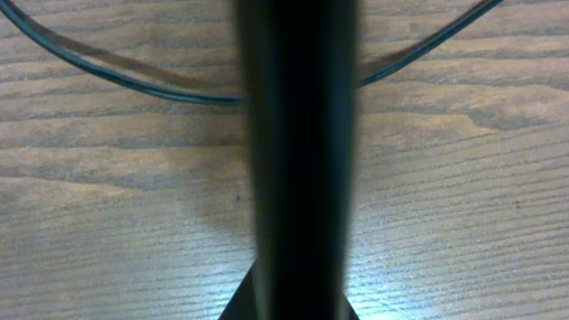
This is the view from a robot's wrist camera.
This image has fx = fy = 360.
* **spatial distance the point at column 207, row 121 to the point at column 84, row 1 (cm):** 9
* **the point at column 84, row 1 range from camera (cm):** 18
* **the point at column 415, row 93 distance from viewpoint (cm):** 18
* **camera range to the point at column 119, row 281 (cm):** 17
* **point-to-point distance the point at column 502, row 187–the point at column 63, row 159 (cm):** 21
